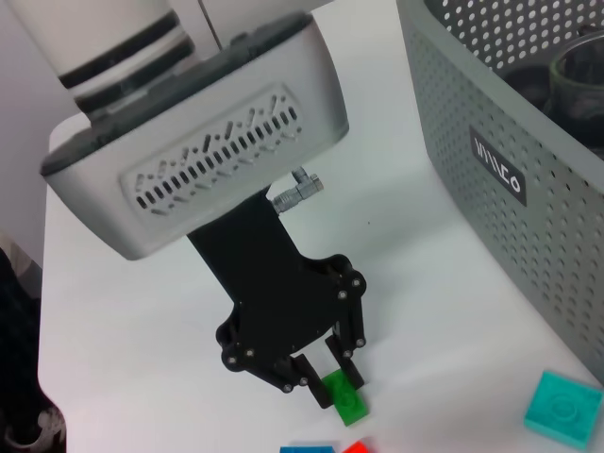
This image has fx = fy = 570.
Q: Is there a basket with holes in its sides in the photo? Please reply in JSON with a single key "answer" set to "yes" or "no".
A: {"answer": "yes"}
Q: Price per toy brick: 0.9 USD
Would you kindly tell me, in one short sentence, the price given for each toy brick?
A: Each toy brick costs 0.9 USD.
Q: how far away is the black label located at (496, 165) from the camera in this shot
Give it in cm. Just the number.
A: 30
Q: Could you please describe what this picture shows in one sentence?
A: A white and black robotic gripper reaches down to a small toy brick on a white surface, with other colourful bricks and a grey perforated basket nearby.
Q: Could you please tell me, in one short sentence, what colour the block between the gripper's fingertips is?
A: The block between the fingertips is green.
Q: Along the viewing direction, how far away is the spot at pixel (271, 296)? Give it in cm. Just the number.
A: 27
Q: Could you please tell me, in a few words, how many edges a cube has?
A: Twelve edges.
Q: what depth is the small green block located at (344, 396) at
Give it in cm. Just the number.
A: 34
